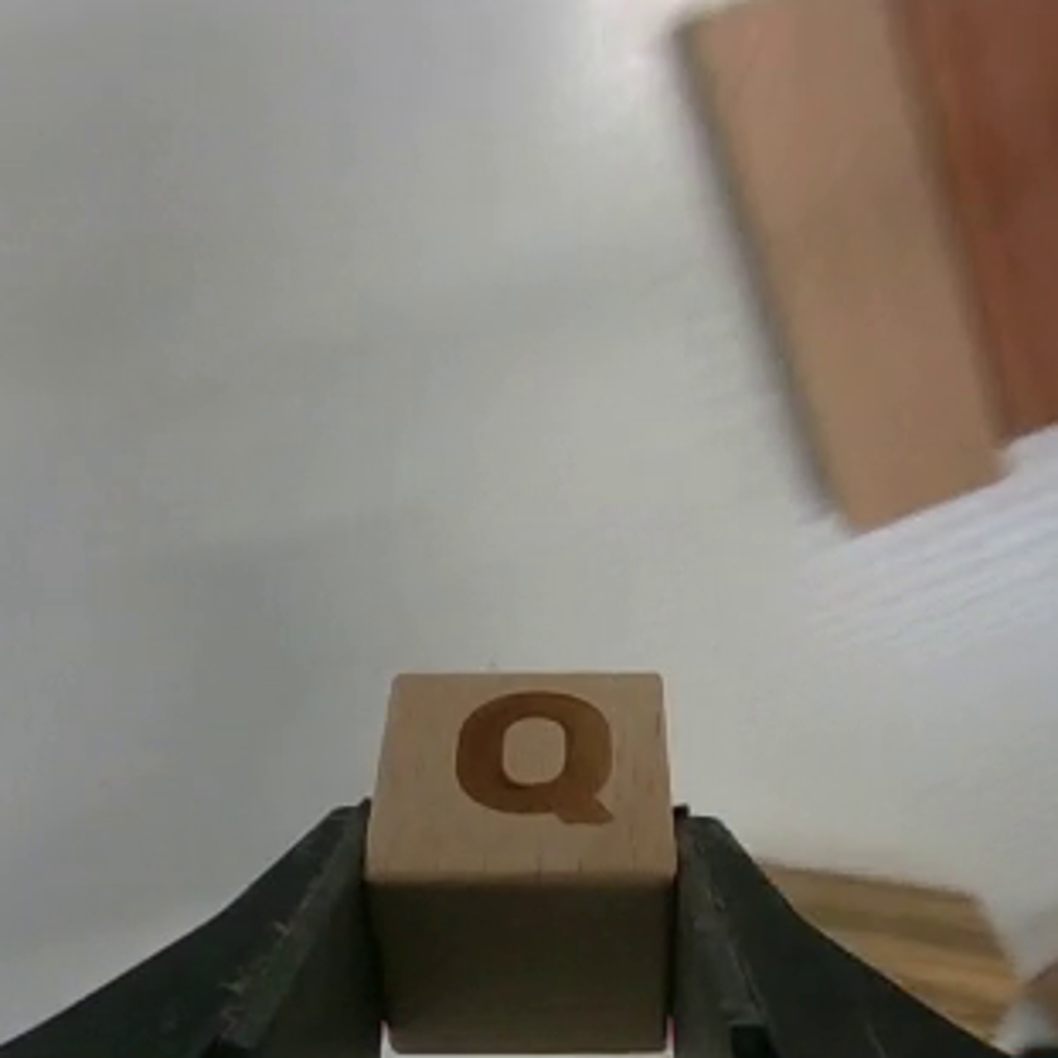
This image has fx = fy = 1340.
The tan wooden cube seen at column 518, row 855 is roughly 3 centimeters across.
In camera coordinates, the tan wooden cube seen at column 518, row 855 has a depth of 13 centimeters.
